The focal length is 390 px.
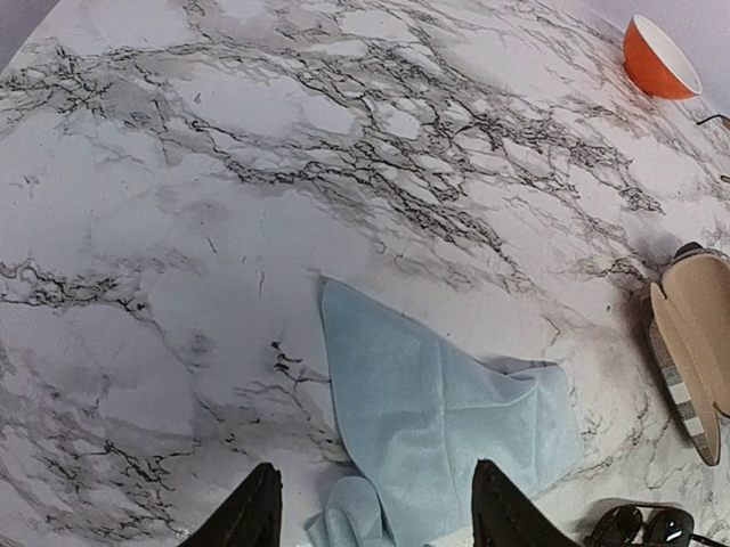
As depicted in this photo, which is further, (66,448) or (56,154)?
(56,154)

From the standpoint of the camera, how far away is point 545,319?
0.679 ft

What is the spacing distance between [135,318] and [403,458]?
0.139m

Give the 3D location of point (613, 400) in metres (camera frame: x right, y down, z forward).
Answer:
(0.154, 0.076, 0.206)

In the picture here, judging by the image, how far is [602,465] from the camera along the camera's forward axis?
0.192 meters

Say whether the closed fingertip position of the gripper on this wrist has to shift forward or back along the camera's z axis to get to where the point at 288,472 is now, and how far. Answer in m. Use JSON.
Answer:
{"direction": "forward", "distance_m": 0.059}

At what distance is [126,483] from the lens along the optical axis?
130mm

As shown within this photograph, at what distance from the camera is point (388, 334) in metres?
0.173

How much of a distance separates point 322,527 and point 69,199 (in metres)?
0.203

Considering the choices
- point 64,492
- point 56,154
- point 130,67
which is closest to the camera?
point 64,492

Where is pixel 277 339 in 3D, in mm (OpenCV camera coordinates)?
(-42, 26, 167)

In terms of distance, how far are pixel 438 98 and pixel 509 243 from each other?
4.19 inches

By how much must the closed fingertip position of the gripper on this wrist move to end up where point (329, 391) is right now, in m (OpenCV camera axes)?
(-0.020, -0.004, 0.073)

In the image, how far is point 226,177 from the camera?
18.1cm

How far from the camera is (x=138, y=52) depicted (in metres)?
0.187

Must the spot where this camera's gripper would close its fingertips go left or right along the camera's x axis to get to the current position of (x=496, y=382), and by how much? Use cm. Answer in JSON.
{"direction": "right", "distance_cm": 5.8}

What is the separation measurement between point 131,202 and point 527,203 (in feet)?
0.745

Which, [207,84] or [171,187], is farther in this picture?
[207,84]

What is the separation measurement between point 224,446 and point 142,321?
0.066 metres

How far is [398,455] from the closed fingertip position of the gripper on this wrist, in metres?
0.078

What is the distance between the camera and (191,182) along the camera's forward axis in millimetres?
175

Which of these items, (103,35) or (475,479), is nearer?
(475,479)

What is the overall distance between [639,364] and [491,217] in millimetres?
151

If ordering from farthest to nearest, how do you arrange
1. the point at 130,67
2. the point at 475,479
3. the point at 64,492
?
the point at 130,67 > the point at 64,492 > the point at 475,479

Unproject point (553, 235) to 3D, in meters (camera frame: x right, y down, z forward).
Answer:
(0.115, -0.029, 0.226)

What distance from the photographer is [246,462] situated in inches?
5.85

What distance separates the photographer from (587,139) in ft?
0.879
